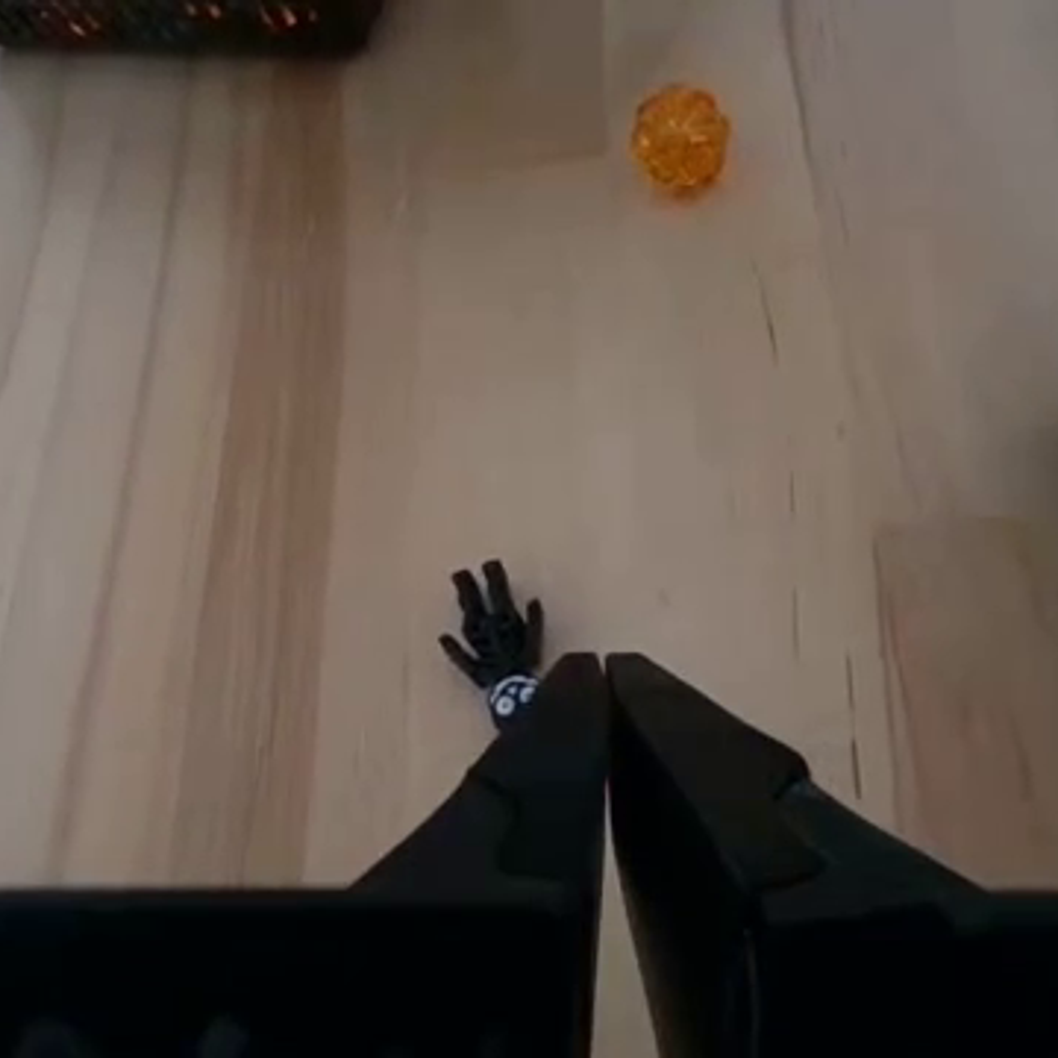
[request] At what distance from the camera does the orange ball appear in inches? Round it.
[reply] 9 inches
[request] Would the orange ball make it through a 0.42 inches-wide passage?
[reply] nope
